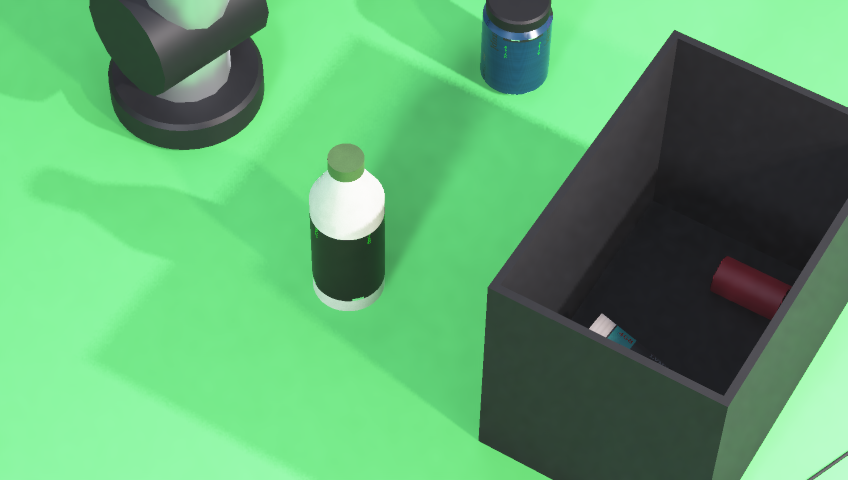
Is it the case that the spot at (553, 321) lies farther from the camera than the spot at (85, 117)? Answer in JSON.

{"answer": false}

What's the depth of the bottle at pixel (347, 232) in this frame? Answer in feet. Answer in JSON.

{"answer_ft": 6.1}

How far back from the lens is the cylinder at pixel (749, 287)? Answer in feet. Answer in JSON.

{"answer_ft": 6.4}

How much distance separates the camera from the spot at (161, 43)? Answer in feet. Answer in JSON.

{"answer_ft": 6.4}

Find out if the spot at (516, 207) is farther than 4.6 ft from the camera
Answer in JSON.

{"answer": true}

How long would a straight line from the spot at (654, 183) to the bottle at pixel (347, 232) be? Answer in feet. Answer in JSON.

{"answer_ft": 1.0}

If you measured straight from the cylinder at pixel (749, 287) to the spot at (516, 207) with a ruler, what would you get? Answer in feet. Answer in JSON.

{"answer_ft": 0.7}

